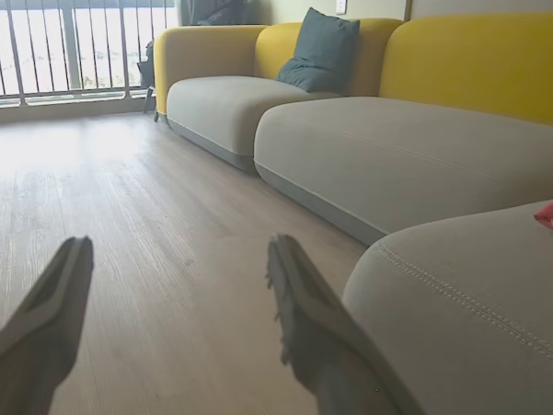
What's the spatial distance between the point at (120, 41) and the seat located at (528, 355) (centimetres)? 351 cm
What's the spatial distance between the point at (454, 124) and the point at (434, 57) (centimetres)? 51 cm
What's the spatial distance between the point at (96, 101) and the point at (291, 138) (centimetres)? 221 cm
What's the spatial distance between the point at (19, 32) and the point at (237, 381) (centimetres)? 317 cm
How far away does the seat located at (528, 355) sit from the point where this was shot (centimetres)? 49 cm
From where the camera stands, is the point at (120, 41) or the point at (454, 124) closer? the point at (454, 124)
